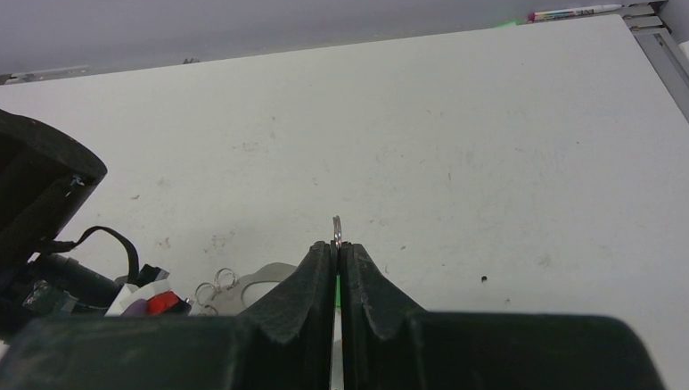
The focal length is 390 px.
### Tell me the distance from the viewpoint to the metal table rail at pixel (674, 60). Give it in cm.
About 49.6 cm from the camera.

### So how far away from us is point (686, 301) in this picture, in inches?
Point (686, 301) sits about 12.4 in away.

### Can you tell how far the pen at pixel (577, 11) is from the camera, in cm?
I'd say 58.2 cm.

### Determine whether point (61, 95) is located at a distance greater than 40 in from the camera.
No.

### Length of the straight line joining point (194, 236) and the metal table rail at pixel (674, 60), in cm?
It comes to 64.0 cm.

